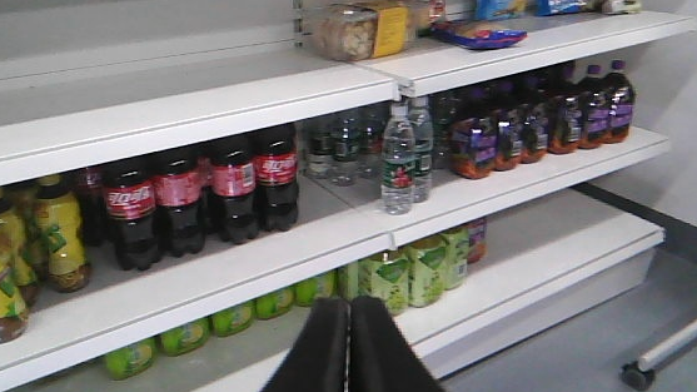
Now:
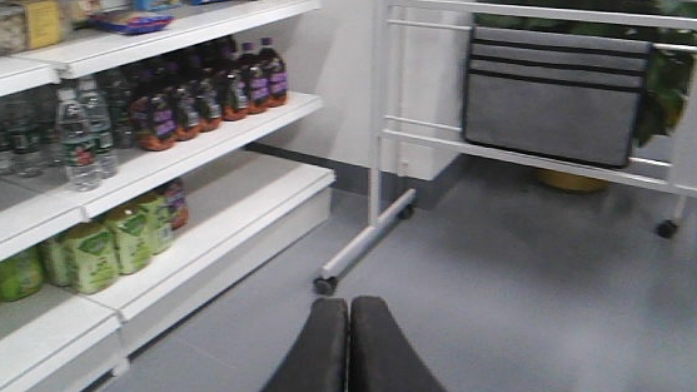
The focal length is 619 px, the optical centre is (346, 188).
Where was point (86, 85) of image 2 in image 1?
[419, 102]
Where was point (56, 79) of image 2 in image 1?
[397, 96]
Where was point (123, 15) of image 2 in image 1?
[470, 26]
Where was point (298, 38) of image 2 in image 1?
[651, 60]
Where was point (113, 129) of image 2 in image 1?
[433, 150]
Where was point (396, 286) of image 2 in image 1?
out of view
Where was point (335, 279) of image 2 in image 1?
[653, 373]
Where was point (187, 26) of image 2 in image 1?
[537, 45]
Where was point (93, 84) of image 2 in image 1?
[425, 101]
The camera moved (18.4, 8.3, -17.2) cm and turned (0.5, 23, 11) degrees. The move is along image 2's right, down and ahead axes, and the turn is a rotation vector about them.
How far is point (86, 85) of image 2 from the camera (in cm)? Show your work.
Match in image 1: (419, 102)
Lens distortion: small
With the camera's turn undone = (419, 102) rotated by (-0.5, -23, -11) degrees = (149, 116)
Shift in x = 149 - 86 = 63 px
Pixels from centre = 149 - 346 = -197 px
Depth = (focal length * move right - pixels from centre * move ahead) / shift = (619 * 18.4 - (-197) * (-17.2)) / 63 = (11389.6 - 3388.4) / 63 = 8001.2 / 63 = 127.0 cm
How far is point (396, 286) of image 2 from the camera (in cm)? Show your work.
Match in image 1: out of view, so can't triangulate
Estimated depth: about 172.3 cm
